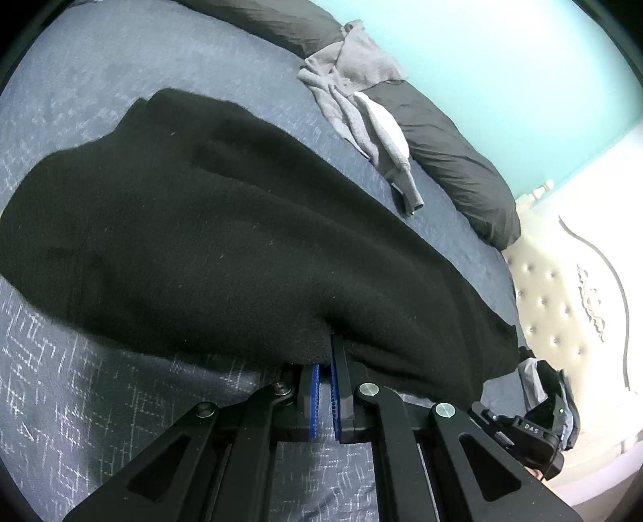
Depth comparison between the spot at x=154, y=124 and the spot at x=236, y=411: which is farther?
The spot at x=154, y=124

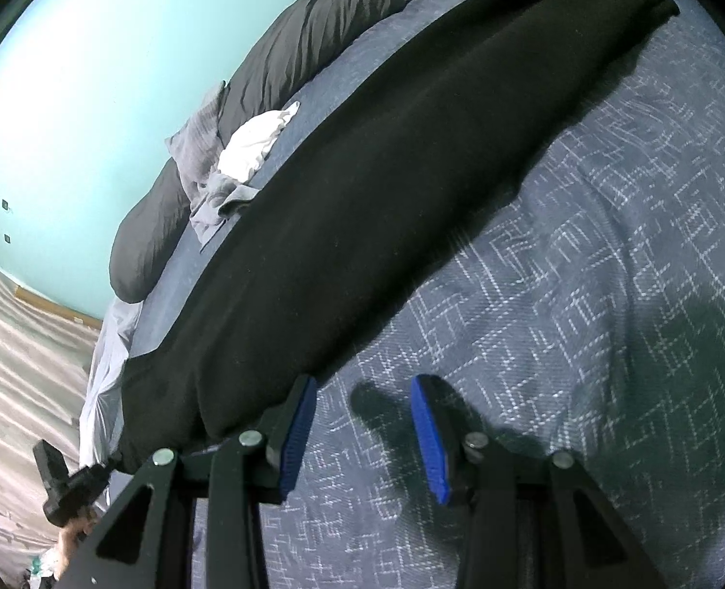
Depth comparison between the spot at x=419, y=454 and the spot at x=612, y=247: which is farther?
The spot at x=419, y=454

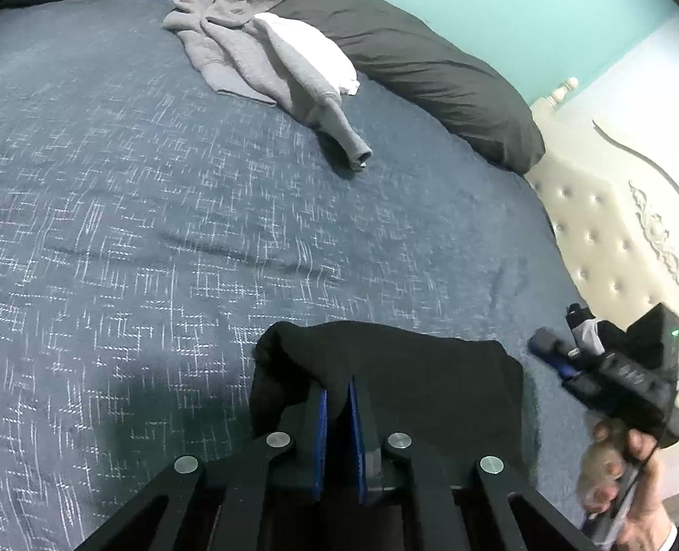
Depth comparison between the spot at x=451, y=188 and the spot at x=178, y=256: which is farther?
The spot at x=451, y=188

